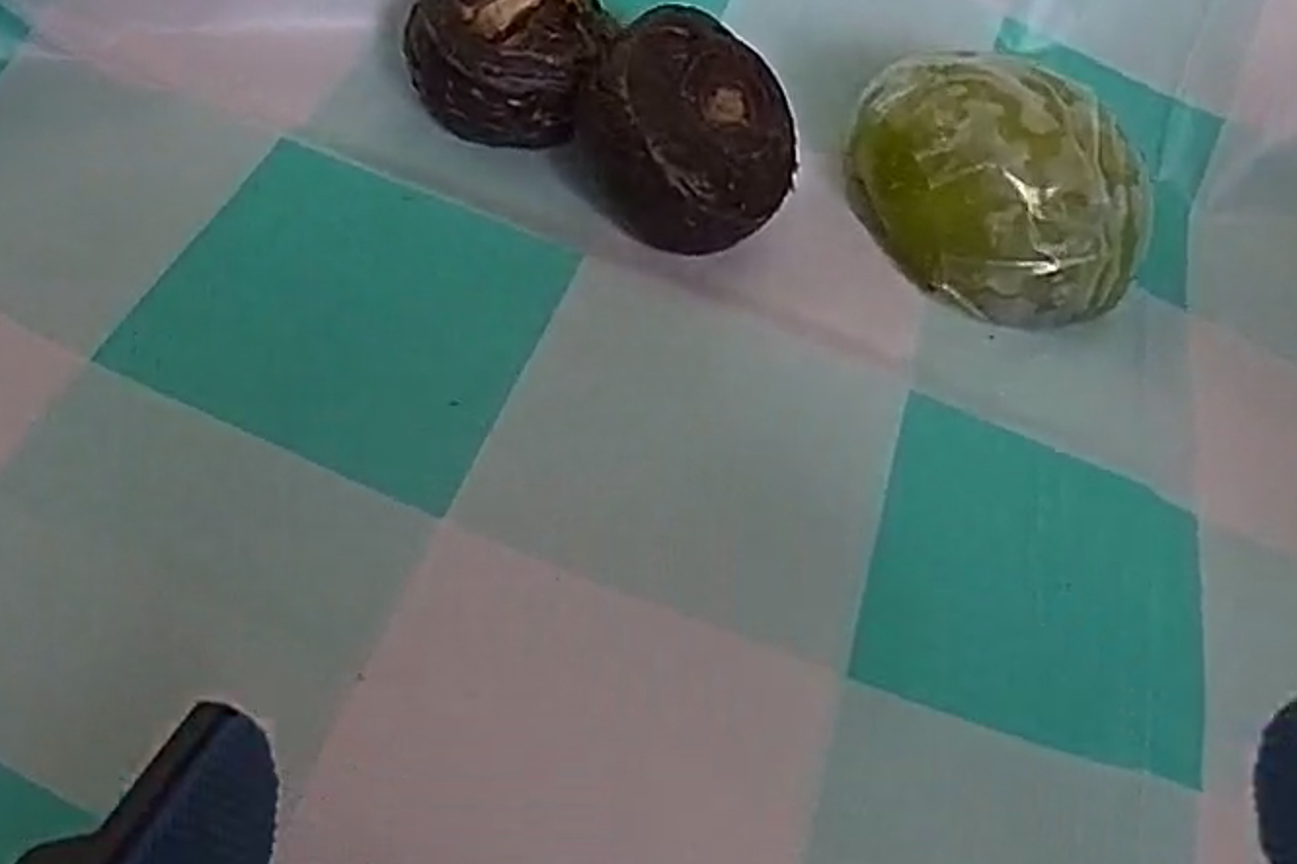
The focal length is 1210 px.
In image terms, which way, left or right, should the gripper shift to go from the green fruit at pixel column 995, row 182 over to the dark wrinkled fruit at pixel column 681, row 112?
left

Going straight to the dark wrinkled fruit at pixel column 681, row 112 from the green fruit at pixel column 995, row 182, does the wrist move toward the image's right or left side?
left

